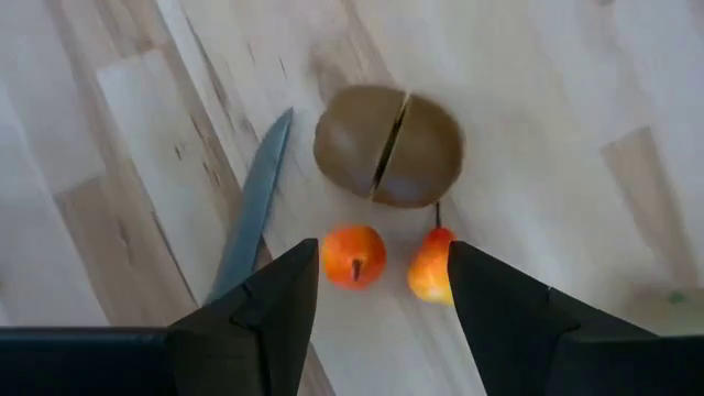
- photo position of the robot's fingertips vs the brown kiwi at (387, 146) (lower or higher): lower
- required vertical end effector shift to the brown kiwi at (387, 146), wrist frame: 27 mm up
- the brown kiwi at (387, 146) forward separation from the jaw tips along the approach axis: 45 mm
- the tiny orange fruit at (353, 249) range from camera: 157 mm
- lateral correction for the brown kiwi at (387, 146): 3 mm to the right
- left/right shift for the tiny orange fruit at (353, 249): 11 mm to the left
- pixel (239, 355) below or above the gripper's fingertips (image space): below
